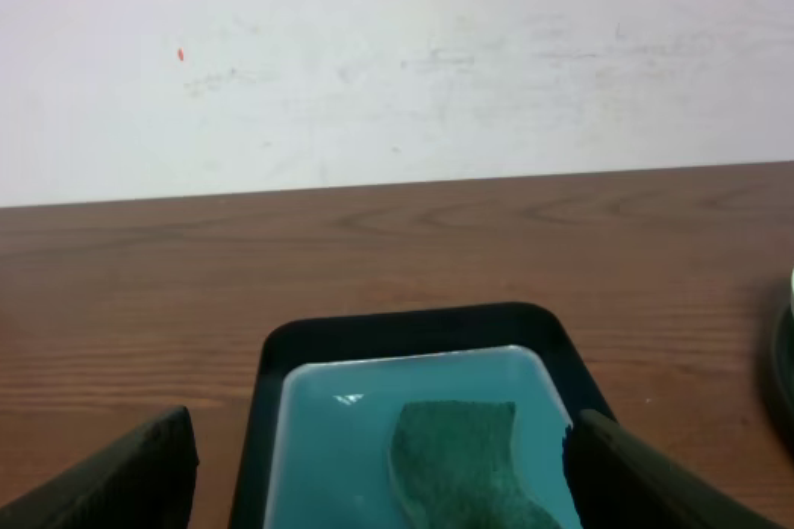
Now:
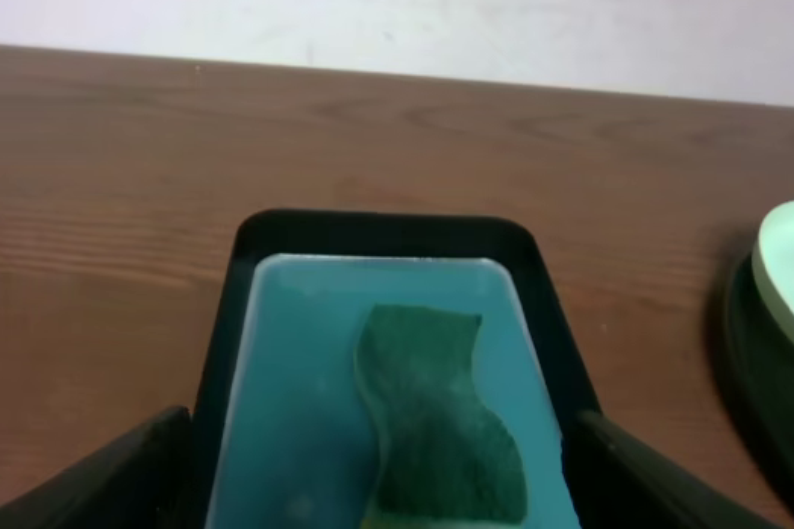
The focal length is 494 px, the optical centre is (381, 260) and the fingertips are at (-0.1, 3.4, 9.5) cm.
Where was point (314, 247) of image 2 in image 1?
[339, 354]
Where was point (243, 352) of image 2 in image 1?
[275, 469]
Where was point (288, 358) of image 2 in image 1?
[322, 471]
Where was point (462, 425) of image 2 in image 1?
[509, 522]
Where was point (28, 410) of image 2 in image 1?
out of view
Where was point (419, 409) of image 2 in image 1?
[461, 510]
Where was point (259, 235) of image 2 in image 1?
[284, 348]
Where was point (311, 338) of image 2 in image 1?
[344, 447]
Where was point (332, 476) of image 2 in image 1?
out of view
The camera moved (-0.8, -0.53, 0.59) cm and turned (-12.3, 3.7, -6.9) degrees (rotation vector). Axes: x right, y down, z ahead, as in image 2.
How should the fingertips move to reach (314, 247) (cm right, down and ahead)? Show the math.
In image 1: (339, 354)
Lens distortion: small
Without the rotation = (339, 354) rotated by (12.3, -3.7, 6.9) degrees = (303, 240)
Disparity in x = 303 − 314 = -11 px
Pixels from centre = 303 − 381 = -78 px
Depth = (focal length × move right − pixels from centre × move ahead) ÷ disparity = (494 × (-0.8) − (-78) × 0.59) ÷ (-11) = (-395.2 − (-46.02)) ÷ (-11) = -349.18 ÷ (-11) = 31.7 cm
Right of the camera = (x − centre x) × depth ÷ focal length = (314 − 381) × 31.7 ÷ 494 = -4.3 cm
Down from the camera = (y − centre y) × depth ÷ focal length = (247 − 260) × 31.7 ÷ 494 = -0.8 cm
From the fingertips = (right, down, depth) − fingertips = (-4.3, -0.8, 31.7) − (-0.1, 3.4, 9.5) = (-4.2, -4.2, 22.2) cm
Between the fingers? no
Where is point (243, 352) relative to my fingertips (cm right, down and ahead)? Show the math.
In image 1: (275, 469)
Lens distortion: small, but the point shifts too little to triangulate reliably
Estimated depth ≈ 27.3 cm
Right of the camera = (x − centre x) × depth ÷ focal length = (243 − 381) × 27.3 ÷ 494 = -7.6 cm
Down from the camera = (y − centre y) × depth ÷ focal length = (352 − 260) × 27.3 ÷ 494 = 5.1 cm
From the fingertips = (right, down, depth) − fingertips = (-7.6, 5.1, 27.3) − (-0.1, 3.4, 9.5) = (-7.5, 1.7, 17.8) cm
Between the fingers? no
